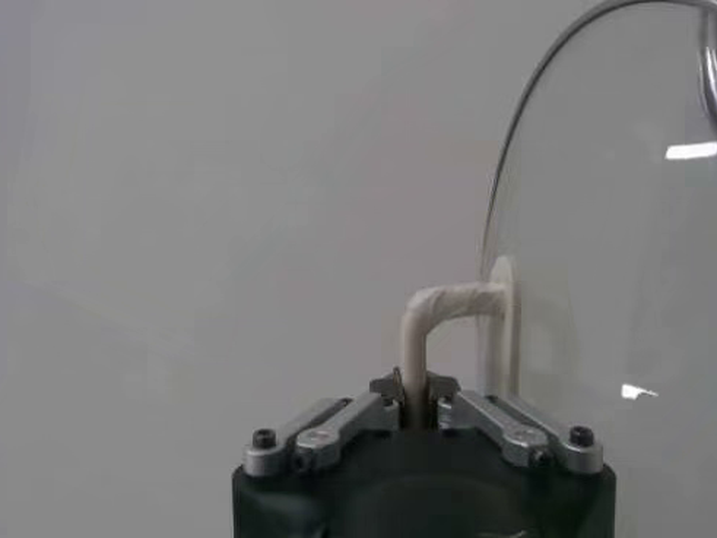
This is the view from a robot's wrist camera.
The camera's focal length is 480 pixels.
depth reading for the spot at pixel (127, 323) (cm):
61.3
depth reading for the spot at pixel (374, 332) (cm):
54.5
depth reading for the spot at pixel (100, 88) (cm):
62.3
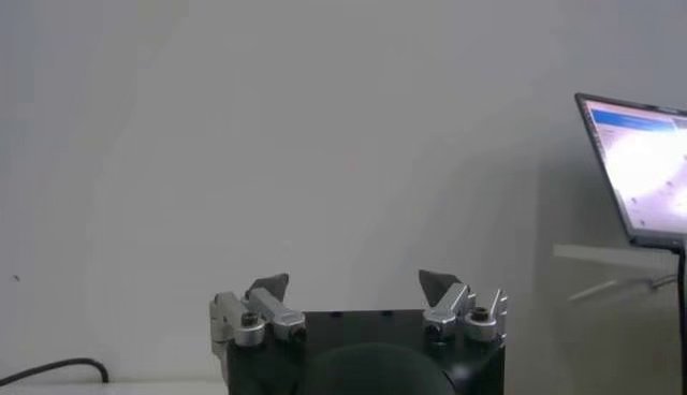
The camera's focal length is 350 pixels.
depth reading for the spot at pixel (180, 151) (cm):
48.7
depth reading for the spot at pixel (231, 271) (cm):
49.4
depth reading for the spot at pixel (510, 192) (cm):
61.0
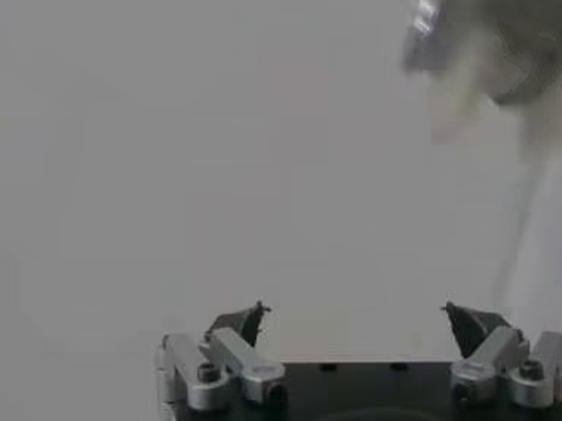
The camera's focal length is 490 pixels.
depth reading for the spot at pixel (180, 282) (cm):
61.4
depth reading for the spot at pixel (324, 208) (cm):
60.1
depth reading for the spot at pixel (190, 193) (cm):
60.8
